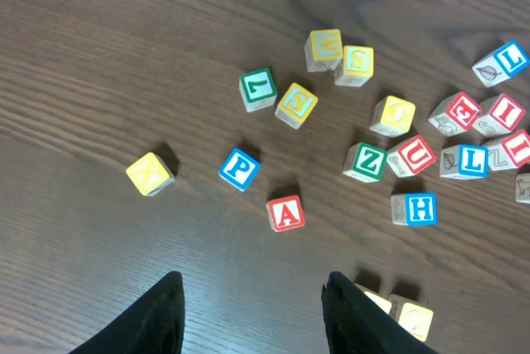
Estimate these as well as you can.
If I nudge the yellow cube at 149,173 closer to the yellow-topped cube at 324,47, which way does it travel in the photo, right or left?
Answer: right
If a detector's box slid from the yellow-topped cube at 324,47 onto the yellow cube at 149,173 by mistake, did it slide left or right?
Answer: left
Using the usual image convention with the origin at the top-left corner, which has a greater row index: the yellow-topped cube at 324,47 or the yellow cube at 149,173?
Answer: the yellow cube
